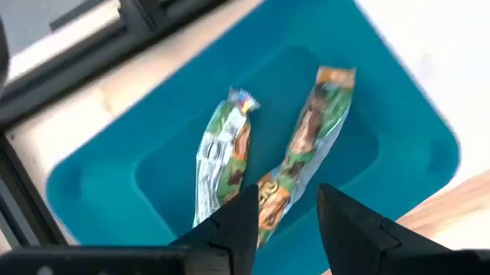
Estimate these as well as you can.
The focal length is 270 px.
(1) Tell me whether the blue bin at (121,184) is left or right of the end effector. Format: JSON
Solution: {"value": "left"}
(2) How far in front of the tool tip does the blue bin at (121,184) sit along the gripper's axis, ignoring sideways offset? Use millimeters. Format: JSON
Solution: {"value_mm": 72}
